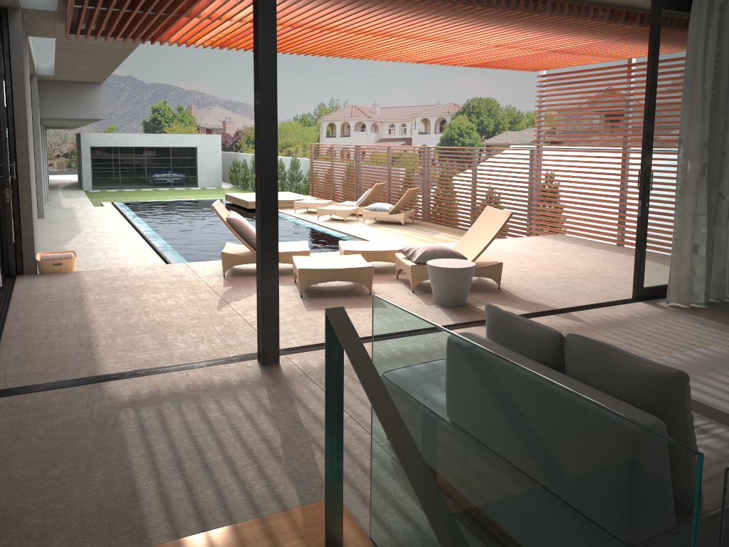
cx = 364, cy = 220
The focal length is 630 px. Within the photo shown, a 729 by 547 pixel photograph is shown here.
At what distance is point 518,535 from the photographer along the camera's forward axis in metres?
1.64

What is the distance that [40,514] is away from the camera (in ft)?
8.55

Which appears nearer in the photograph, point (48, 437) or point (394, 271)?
point (48, 437)

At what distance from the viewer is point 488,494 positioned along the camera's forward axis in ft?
5.75

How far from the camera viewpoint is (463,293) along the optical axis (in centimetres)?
600

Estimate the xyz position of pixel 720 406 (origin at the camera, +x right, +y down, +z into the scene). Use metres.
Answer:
(1.77, 0.93, 3.14)

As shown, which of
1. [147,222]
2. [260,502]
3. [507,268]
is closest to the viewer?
[260,502]

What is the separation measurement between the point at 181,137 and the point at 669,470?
33.1 m

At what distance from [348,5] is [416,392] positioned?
4.41 m

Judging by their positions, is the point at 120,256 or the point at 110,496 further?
the point at 120,256

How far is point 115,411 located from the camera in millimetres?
3595

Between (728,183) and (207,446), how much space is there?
5337 millimetres

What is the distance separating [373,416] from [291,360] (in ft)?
7.03

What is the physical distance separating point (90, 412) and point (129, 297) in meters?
2.79

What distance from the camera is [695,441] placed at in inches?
76.3

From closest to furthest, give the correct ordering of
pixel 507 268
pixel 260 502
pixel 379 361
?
pixel 379 361
pixel 260 502
pixel 507 268

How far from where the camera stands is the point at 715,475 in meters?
2.18

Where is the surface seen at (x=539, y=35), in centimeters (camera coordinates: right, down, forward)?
(202, -214, 729)

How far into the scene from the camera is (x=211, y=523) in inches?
100

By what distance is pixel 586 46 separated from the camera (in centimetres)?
811

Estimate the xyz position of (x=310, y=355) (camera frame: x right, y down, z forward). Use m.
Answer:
(-0.39, 0.98, 4.55)

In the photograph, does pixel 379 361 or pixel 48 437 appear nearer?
pixel 379 361

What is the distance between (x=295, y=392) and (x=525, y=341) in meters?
1.92
